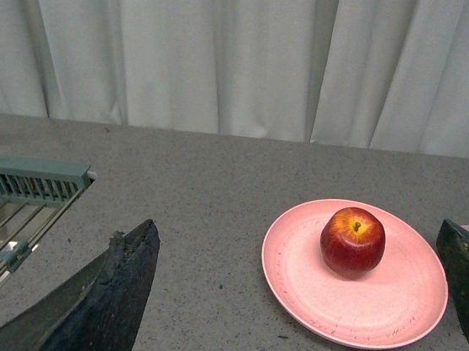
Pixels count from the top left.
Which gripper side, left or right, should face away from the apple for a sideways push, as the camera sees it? Left
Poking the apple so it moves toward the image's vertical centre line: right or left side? Right
